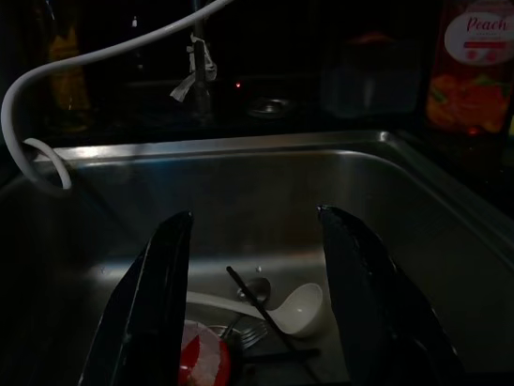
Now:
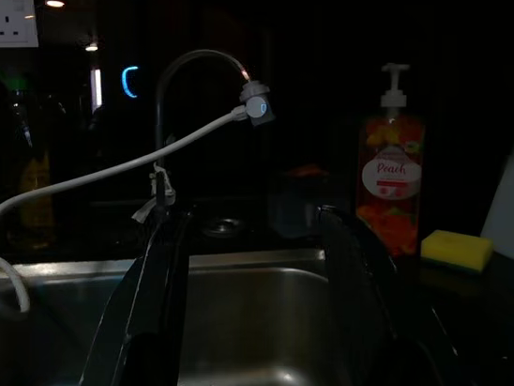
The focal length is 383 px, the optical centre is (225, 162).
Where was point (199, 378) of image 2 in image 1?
[245, 259]
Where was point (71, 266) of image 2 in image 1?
[111, 149]
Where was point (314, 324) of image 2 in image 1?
[371, 209]
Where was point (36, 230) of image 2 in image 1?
[72, 113]
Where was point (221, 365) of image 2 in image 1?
[269, 249]
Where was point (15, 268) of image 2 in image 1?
[56, 151]
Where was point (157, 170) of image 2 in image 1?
[194, 41]
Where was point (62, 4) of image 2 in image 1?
out of view
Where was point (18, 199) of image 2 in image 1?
[42, 72]
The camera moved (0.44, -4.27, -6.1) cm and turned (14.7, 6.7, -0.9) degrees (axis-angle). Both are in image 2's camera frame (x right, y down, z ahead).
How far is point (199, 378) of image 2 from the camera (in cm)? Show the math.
Match in image 1: (245, 259)
Lens distortion: small
Corrected for the turn = (245, 259) rotated by (-14.7, -6.7, 0.9) degrees = (197, 374)
Shift in y = 374 - 378 = -4 px, too small to triangulate
Estimated depth: about 62.2 cm
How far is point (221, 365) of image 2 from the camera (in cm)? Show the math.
Match in image 1: (269, 249)
Lens distortion: small
Corrected for the turn = (269, 249) rotated by (-14.7, -6.7, 0.9) degrees = (224, 361)
Shift in y = 361 - 365 = -4 px, too small to triangulate
Estimated depth: about 62.7 cm
